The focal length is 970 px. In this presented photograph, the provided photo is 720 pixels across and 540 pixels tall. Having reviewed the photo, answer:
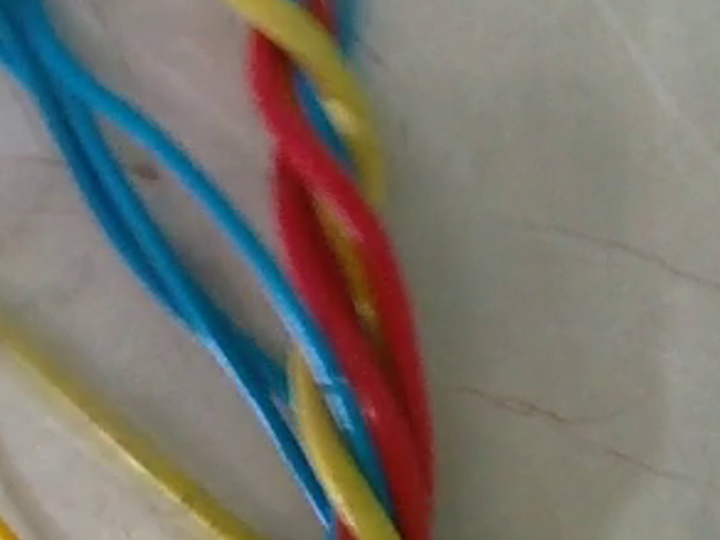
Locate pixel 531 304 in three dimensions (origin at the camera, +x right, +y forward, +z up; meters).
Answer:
(0.016, 0.089, -0.003)

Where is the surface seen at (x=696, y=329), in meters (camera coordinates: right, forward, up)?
(0.031, 0.088, -0.005)

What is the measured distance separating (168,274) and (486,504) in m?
0.037

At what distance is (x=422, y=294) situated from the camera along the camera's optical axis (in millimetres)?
90

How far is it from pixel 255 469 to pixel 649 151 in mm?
47

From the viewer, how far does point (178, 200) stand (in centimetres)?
9.2

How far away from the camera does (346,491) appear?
8.1 cm

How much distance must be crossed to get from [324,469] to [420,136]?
31 millimetres

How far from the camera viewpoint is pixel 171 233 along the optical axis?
0.303 feet

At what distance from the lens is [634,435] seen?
89mm

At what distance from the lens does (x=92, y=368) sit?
94 millimetres

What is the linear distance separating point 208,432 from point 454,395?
0.024m

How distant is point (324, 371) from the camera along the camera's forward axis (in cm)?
8.2

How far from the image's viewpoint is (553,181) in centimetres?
8.8

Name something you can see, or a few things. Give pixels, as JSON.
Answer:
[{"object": "cables", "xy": [348, 339]}]
